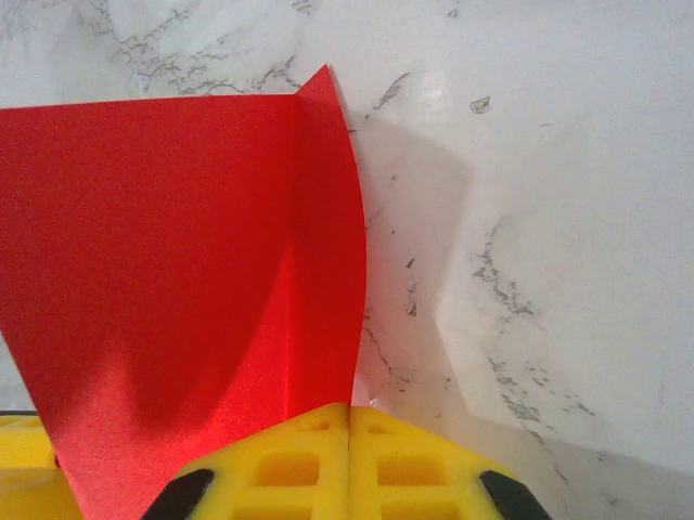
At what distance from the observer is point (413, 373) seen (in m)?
0.093

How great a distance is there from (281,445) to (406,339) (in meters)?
0.036

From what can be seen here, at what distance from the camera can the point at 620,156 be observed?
71mm

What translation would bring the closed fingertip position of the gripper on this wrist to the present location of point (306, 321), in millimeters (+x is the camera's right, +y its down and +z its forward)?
(-11, -21, 15)

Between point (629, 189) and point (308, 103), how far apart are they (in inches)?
3.02

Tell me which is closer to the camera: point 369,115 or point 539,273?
point 539,273

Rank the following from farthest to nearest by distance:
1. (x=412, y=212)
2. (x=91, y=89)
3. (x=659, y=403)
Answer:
(x=91, y=89)
(x=412, y=212)
(x=659, y=403)

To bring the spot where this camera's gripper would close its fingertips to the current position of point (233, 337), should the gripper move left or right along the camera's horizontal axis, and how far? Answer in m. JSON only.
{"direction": "left", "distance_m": 0.027}

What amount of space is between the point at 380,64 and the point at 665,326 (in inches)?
3.13

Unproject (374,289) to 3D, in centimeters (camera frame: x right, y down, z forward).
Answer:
(0.7, 0.6, 10.0)

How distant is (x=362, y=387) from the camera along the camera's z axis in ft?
0.329

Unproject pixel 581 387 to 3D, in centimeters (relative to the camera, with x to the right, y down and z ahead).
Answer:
(4.0, 2.1, 7.3)

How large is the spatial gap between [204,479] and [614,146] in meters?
0.084

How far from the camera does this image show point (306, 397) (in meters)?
0.108

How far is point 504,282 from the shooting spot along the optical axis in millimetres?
82

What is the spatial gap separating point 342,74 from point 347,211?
3.6 centimetres

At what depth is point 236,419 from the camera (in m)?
0.104

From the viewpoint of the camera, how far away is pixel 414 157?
0.095m

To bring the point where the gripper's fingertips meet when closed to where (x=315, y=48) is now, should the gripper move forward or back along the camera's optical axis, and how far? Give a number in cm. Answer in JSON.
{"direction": "forward", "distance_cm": 2.2}

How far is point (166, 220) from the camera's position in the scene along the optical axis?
86 millimetres

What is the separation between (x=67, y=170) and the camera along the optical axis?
70mm

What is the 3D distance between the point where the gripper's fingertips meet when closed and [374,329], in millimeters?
22

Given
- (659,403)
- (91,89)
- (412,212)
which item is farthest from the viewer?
(91,89)

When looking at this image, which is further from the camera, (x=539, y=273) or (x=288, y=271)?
(x=288, y=271)

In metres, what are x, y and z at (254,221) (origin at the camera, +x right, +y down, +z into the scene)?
(-0.022, -0.010, 0.102)

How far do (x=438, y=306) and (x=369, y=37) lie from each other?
67mm

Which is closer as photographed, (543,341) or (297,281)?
(543,341)
